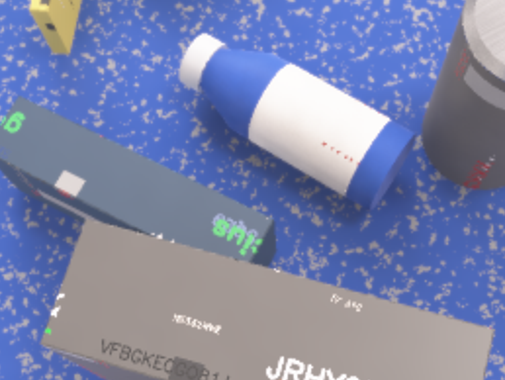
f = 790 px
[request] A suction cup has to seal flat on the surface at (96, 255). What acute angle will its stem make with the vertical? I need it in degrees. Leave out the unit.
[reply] 0
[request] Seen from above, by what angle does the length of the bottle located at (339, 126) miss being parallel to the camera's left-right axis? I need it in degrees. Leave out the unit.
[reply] 34
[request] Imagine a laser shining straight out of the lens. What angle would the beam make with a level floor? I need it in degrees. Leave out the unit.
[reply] 69
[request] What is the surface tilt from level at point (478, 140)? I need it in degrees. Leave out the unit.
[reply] 90
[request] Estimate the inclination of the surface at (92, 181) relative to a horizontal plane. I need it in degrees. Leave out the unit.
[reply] 0
